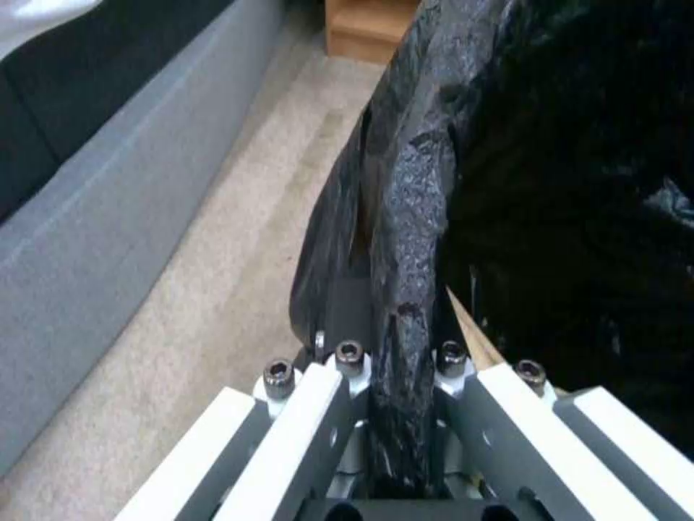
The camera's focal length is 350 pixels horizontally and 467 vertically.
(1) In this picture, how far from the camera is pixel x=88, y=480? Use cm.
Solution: 43.0 centimeters.
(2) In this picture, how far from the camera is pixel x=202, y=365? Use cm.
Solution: 51.1 centimeters.
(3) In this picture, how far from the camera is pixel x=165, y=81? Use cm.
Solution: 55.2 centimeters.
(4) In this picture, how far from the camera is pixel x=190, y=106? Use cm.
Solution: 60.0 centimeters.
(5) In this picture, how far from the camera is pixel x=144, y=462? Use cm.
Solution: 44.1 centimeters.
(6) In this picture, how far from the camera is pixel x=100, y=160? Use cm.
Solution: 45.7 centimeters.
